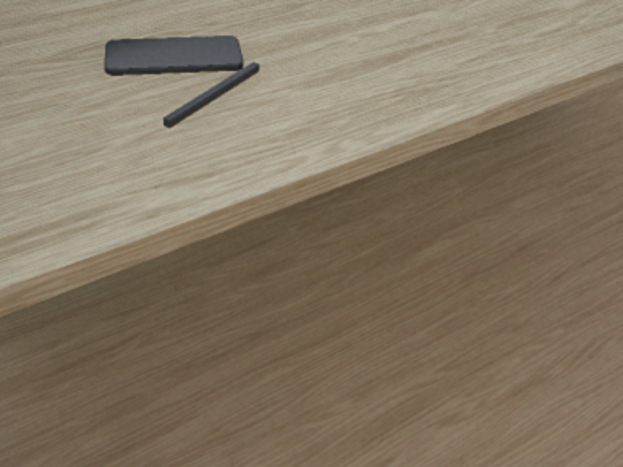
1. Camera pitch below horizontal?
42°.
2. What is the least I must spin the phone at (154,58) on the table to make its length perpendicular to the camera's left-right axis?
76°.
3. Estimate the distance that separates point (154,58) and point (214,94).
0.10 meters.
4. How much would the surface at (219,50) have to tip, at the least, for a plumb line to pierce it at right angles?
0°.
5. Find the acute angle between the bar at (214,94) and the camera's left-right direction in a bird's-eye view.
57°.
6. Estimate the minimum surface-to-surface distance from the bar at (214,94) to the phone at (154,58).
0.01 meters.
